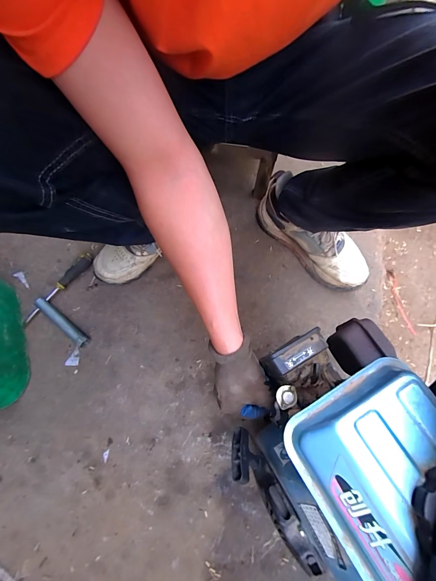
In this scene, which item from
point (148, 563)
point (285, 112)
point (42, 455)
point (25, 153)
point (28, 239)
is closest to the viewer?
point (25, 153)

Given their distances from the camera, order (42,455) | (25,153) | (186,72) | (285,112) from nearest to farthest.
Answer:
(25,153)
(186,72)
(285,112)
(42,455)

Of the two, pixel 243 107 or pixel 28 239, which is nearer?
pixel 243 107

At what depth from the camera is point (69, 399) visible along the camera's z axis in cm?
54.5

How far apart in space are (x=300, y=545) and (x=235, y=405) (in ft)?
0.541

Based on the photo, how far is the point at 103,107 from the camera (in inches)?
9.17

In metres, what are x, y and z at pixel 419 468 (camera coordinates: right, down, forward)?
(0.151, 0.133, 0.210)

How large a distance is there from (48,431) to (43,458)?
0.044 meters

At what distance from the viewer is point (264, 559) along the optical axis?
18.21 inches

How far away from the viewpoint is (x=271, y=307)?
60.7cm

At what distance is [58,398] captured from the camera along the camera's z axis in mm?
546

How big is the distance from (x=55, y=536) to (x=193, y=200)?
23.51 inches

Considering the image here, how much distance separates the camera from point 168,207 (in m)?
0.307

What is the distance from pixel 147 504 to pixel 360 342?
1.492ft

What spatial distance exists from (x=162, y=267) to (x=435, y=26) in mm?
535

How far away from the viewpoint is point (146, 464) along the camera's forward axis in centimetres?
50.9

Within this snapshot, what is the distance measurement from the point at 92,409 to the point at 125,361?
0.105 meters

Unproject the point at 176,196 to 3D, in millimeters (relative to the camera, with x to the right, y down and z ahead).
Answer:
(-45, -103, 306)

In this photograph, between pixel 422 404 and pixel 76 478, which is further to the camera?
pixel 76 478

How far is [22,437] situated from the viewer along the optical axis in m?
0.522

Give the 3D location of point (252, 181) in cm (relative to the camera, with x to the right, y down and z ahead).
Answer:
(8.7, -27.6, 70.7)

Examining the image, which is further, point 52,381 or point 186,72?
point 52,381

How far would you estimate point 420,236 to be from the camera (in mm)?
820
